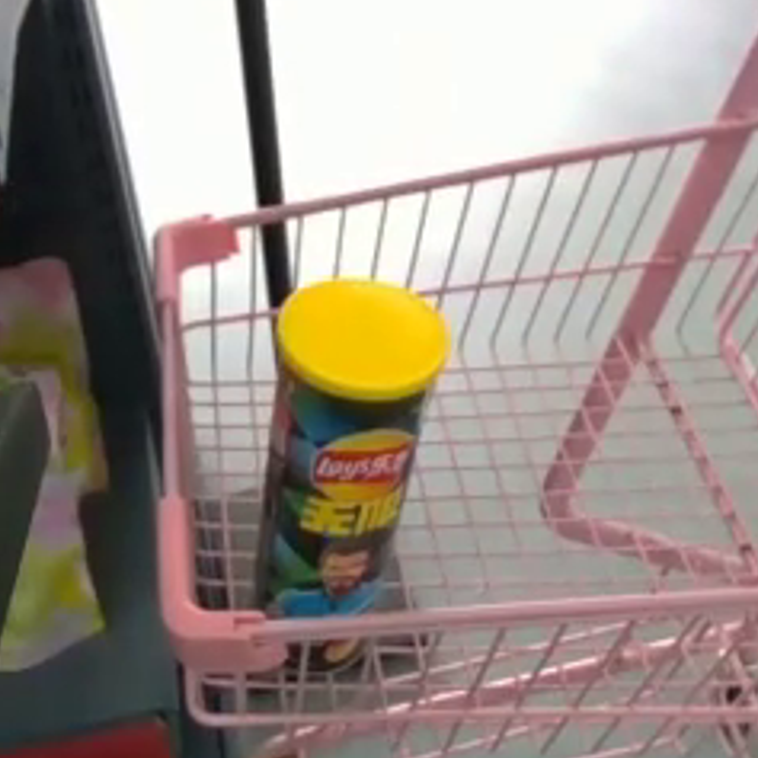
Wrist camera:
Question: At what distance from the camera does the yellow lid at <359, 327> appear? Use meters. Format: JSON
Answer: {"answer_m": 0.411}

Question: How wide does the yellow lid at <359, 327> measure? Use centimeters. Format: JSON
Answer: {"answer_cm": 6.5}

